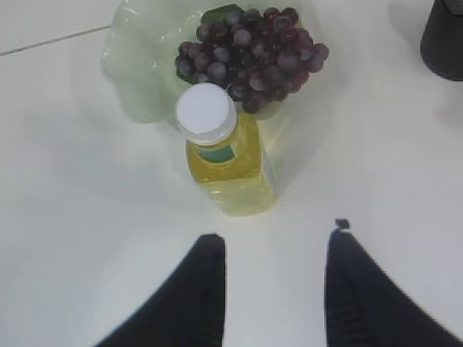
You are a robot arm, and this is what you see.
how far is the grape at (242, 36) in front of gripper along the direction its pointing
Round it. Say it as you would aloud. sixteen inches
Which way should I jog the tool to line it up with the grape at (242, 36), left or right? left
How far are the pincers' tips from the bottle? Round it. Say it as you would aloud. eleven inches
